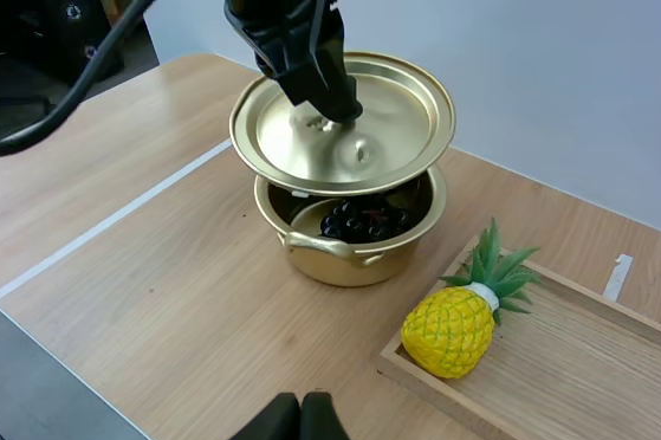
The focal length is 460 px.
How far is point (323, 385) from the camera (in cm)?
35.4
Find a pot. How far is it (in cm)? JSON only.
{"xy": [276, 204], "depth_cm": 40.4}
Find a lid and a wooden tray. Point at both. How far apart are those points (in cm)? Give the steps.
Lid: at (305, 153), depth ≈ 33.8 cm
Wooden tray: at (600, 396), depth ≈ 34.3 cm
Offset in the image plane ≈ 28.5 cm
Depth offset = 34.3 - 33.8 = 0.5 cm
Distance = √(offset in the image plane² + depth offset²) = √(28.5² + 0.5²) = 28.5 cm
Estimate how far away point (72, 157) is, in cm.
53.0
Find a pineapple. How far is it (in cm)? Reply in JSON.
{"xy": [447, 334], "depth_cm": 31.0}
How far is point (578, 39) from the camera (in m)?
0.404
